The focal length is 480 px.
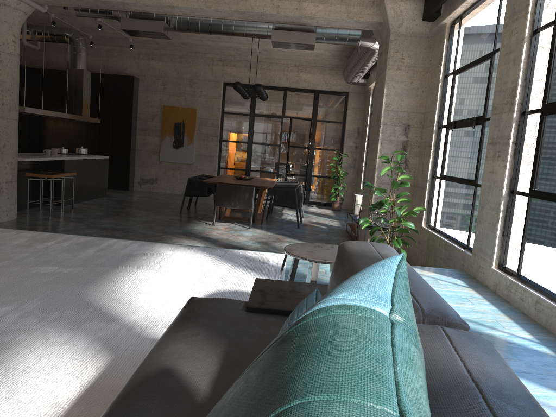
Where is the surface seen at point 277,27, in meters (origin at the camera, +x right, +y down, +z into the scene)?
(-0.01, -2.81, 7.49)

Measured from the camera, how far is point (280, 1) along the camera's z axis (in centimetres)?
671

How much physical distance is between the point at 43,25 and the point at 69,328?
35.1ft

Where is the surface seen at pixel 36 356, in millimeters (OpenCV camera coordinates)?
(-1057, 646, 2103)

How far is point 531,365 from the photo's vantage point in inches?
97.3

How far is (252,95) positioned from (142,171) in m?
4.82

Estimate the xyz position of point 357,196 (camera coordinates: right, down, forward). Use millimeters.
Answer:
(1478, -229, 9010)

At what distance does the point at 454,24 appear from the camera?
5.83 m

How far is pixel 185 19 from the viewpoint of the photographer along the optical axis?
7.52 m

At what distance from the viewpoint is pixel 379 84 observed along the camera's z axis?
23.0ft

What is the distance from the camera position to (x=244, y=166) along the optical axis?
13348 mm

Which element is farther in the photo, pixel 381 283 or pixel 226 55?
pixel 226 55

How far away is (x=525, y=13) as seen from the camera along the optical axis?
148 inches

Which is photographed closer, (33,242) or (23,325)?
(23,325)

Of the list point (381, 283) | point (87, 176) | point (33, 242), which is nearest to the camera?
point (381, 283)

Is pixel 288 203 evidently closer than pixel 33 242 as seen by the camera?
No

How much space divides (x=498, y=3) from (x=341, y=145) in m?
8.65

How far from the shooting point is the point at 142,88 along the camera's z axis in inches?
510

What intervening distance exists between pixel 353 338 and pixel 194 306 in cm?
138

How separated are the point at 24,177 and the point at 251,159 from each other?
6176mm

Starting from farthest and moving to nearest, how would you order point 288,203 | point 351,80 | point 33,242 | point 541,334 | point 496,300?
point 351,80 > point 288,203 > point 33,242 > point 496,300 > point 541,334

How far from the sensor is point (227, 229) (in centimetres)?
828

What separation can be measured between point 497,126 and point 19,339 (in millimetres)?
3834
